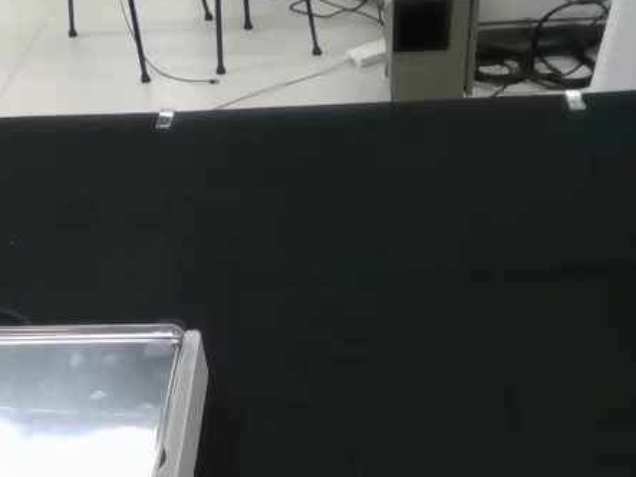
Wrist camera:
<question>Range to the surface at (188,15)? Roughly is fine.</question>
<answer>3.3 m.</answer>
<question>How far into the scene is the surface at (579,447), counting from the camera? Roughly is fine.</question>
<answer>0.7 m.</answer>
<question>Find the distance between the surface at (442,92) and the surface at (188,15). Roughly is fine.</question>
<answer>1.3 m.</answer>
